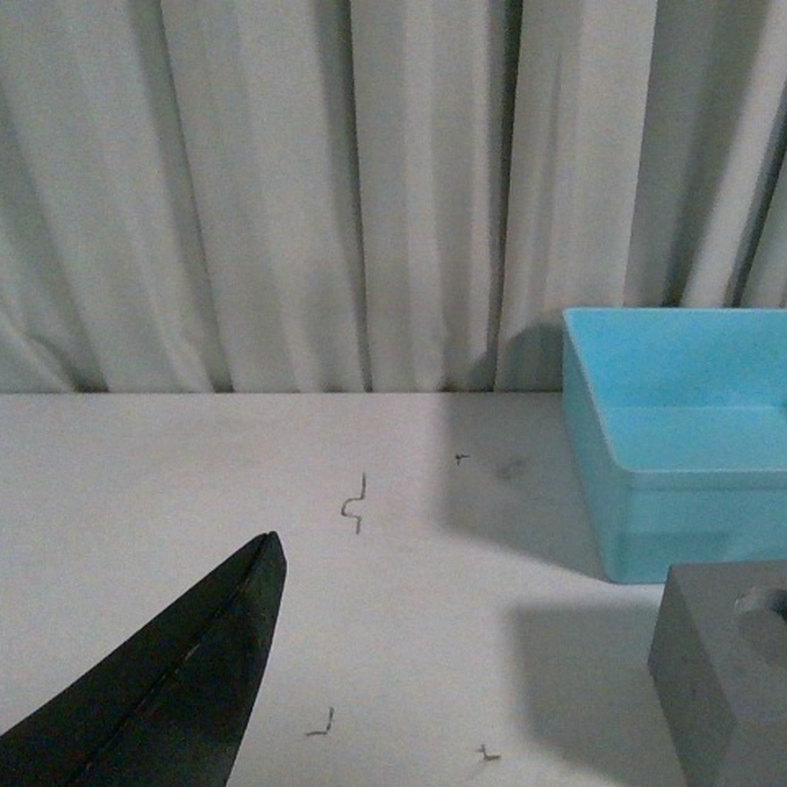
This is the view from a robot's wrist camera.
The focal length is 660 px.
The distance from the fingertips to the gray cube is 22.3 centimetres.
